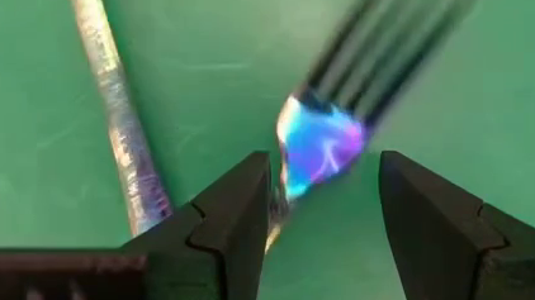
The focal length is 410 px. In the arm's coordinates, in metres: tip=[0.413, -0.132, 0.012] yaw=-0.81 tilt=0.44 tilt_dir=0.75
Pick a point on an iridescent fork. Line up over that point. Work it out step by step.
Iridescent fork: pixel (316, 144)
Spot straight below the gripper: (318, 164)
Error right in the image: about -0.001 m
Error up in the image: about 0.006 m
Image right, in the arm's axes = (cos(yaw), sin(yaw)) = (cos(-0.81), sin(-0.81)) = (0.689, -0.724)
Image up, in the arm's axes = (-sin(yaw), cos(yaw)) = (0.724, 0.689)
Move = error right * image right + error up * image up = -0.001 * (0.689, -0.724) + 0.006 * (0.724, 0.689) = (0.004, 0.005) m
New position = tip + move = (0.413, -0.132) + (0.004, 0.005) = (0.417, -0.127) m
Distance to move = sqrt(0.004^2 + 0.005^2) = 0.006 m
Lined up already (within 0.02 m)? 0.006 < 0.02, so yes
